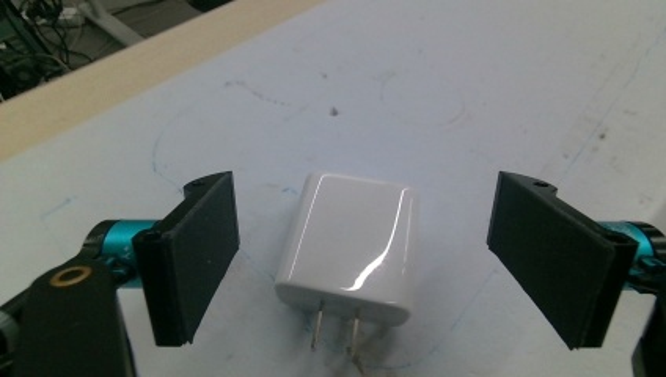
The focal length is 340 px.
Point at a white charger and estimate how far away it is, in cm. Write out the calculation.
Location: (346, 270)
Edge pixels: (283, 257), (411, 278)
Apparent size = √((411 − 283)² + (278 − 257)²) = 130 px
Real size ≈ 4.5 cm
Depth = focal length × real size ÷ apparent size = 340 × 4.5 ÷ 130 = 11.8 cm
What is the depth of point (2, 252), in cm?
14.5
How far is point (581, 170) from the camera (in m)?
0.176
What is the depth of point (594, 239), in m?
0.068
